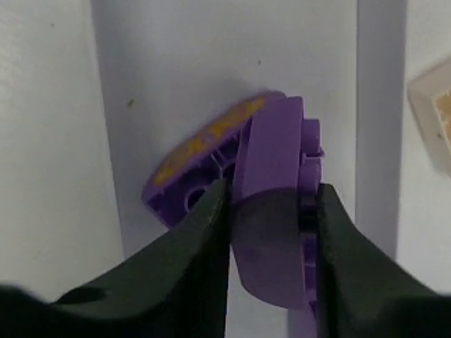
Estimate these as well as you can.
the purple brick seen at 272,155 fingertip range (cm): 1.1
